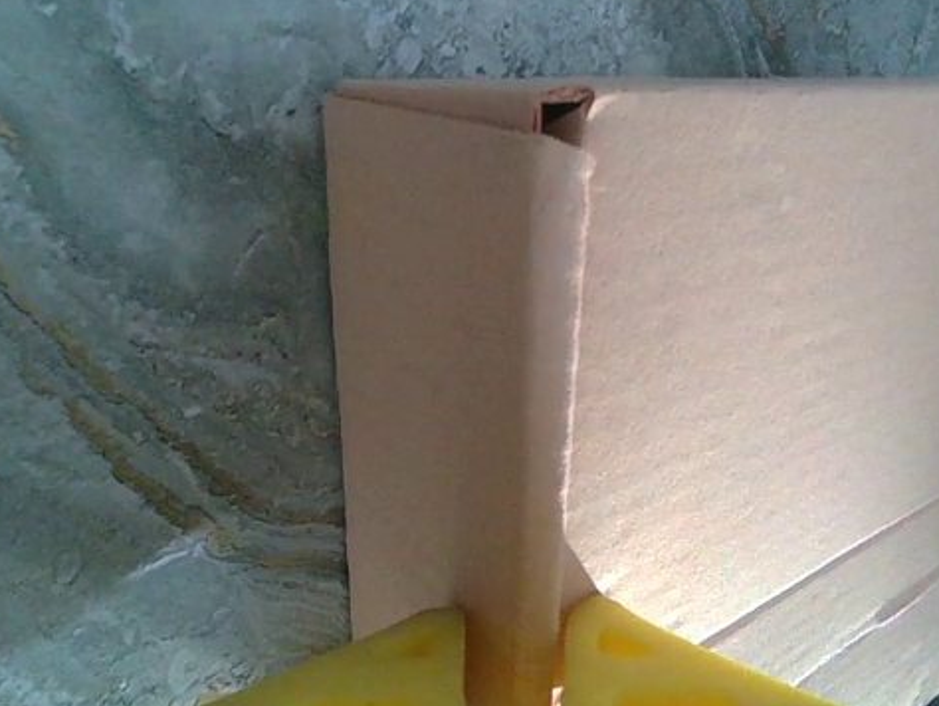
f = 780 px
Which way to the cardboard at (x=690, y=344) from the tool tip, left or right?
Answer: Right
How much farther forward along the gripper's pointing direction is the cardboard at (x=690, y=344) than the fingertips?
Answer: Roughly 0.9 centimeters
